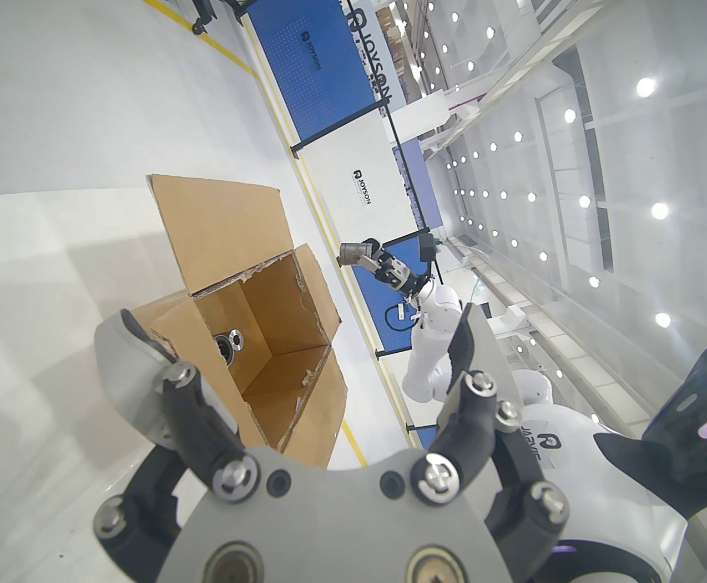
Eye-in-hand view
The distance between the lens and the spot at pixel (611, 370) is 4.96 m.
From where the picture was taken, the spot at pixel (239, 360) is about 0.52 m away.
From the viewpoint of this photo, the spot at pixel (242, 92) is 2.25 m away.
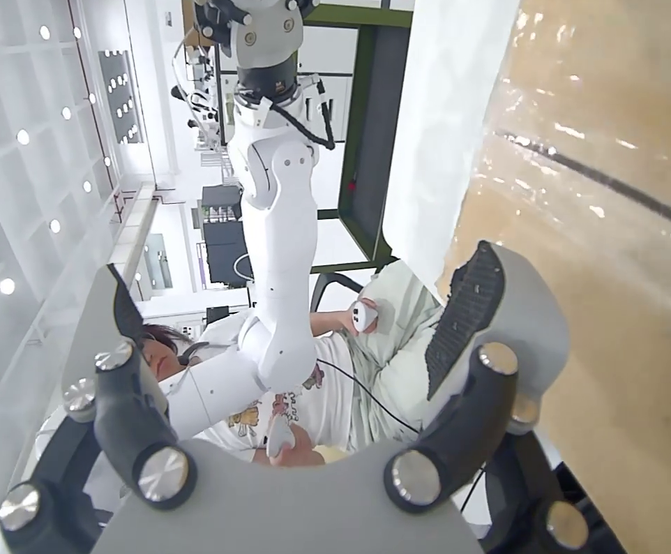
The distance between the lens and the spot at pixel (474, 244) is 0.19 m.
From where the picture was taken, the spot at pixel (270, 125) is about 0.32 m away.
From the viewpoint of this photo, the spot at pixel (427, 158) is 0.47 m away.
